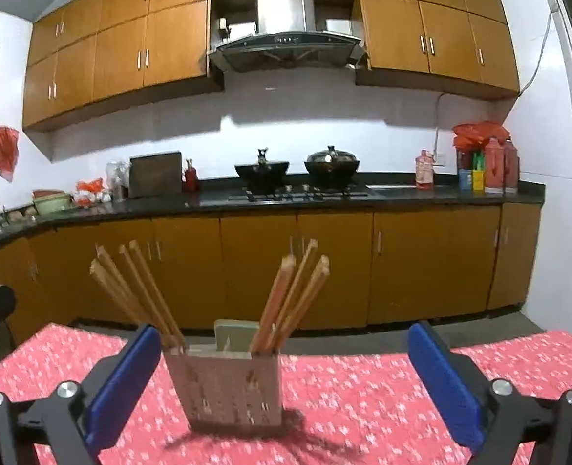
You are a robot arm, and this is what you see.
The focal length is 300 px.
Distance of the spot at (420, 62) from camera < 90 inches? Yes
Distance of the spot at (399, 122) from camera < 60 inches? No
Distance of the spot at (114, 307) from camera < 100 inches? Yes
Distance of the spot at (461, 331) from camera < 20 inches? No
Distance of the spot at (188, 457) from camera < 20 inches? Yes
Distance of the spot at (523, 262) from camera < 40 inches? No
